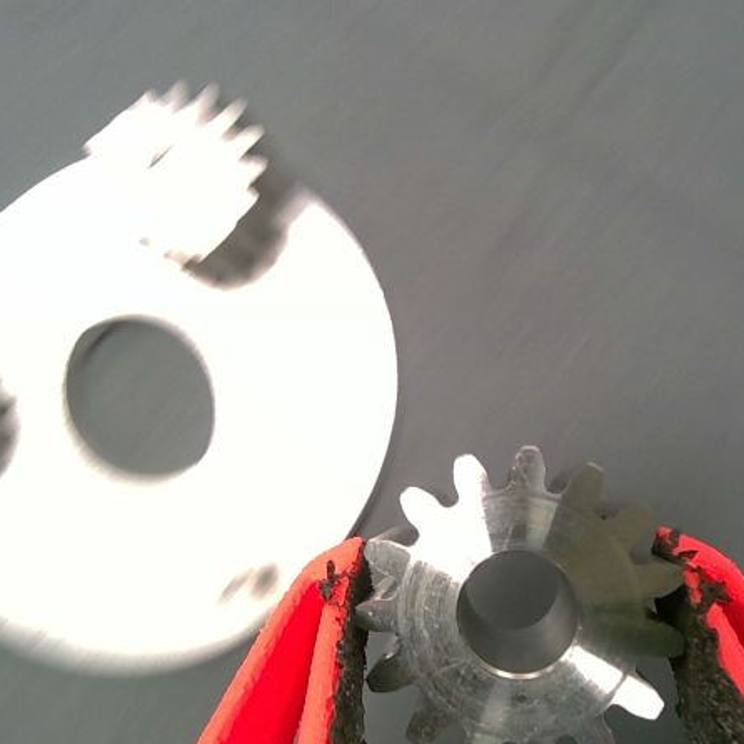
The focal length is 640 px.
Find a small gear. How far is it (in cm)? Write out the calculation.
Position in the image: (554, 658)
Endpoints: (359, 616), (654, 616)
Apparent size = 654 - 359 = 295 px
Physical size ≈ 3.7 cm
Distance = focal length × physical size / apparent size = 640 × 3.7 / 295 = 8.0 cm
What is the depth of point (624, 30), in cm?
19.4
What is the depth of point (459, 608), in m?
0.080
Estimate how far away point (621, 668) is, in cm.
7.7
